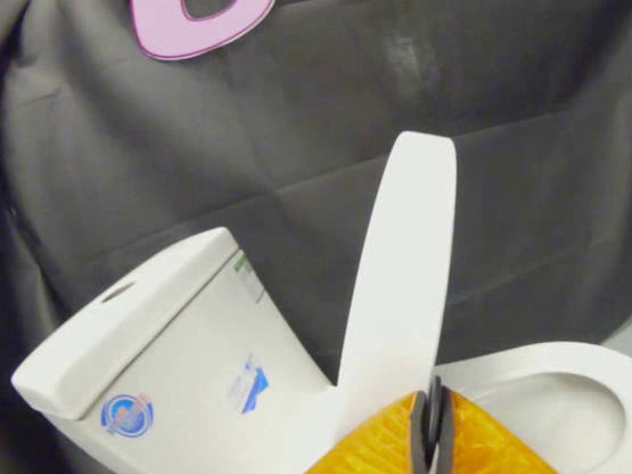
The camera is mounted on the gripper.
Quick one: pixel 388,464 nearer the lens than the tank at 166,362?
yes
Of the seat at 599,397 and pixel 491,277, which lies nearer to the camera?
the seat at 599,397
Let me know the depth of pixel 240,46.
57.2cm
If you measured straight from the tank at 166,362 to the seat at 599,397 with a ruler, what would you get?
48.9cm
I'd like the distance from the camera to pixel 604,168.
68.4cm
